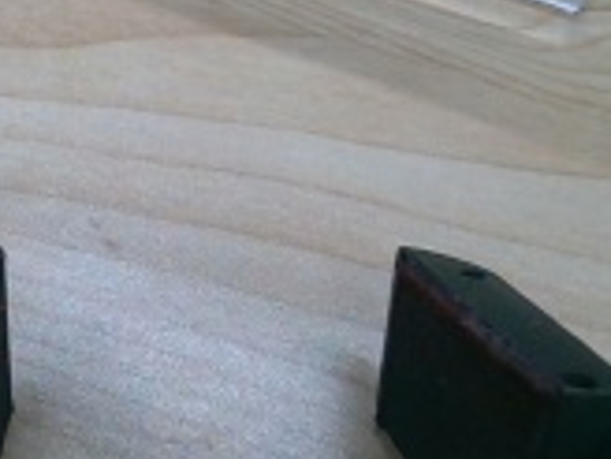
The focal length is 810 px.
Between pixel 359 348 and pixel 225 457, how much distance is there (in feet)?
0.081

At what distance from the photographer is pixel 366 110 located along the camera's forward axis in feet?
0.459

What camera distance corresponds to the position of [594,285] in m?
0.127

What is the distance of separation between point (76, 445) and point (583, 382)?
0.200 ft

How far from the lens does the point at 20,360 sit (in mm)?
105

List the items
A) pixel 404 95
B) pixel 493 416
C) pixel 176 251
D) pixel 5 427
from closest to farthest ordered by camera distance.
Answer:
1. pixel 493 416
2. pixel 5 427
3. pixel 176 251
4. pixel 404 95

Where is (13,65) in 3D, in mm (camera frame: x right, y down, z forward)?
(-50, -29, 135)

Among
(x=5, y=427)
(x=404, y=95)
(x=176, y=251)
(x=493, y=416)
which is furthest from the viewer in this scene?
(x=404, y=95)

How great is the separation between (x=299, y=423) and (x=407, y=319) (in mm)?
26

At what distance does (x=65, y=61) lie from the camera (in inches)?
5.38

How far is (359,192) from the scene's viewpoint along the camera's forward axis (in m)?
0.130

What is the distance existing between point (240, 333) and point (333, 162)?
0.034 metres

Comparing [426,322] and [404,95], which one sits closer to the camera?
[426,322]

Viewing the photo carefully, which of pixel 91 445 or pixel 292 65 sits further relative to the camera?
pixel 292 65

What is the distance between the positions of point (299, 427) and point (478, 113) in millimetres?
64

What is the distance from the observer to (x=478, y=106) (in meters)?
0.144

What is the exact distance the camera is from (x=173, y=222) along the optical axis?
0.122 m

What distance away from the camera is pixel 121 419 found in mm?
103

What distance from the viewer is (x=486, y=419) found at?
0.253 ft

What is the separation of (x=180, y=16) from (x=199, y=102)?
2.1 cm

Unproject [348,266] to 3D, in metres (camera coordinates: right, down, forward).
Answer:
(0.006, 0.006, 0.122)

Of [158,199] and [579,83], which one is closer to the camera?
[158,199]

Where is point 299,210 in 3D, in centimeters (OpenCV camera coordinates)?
(-0.1, -0.3, 12.6)
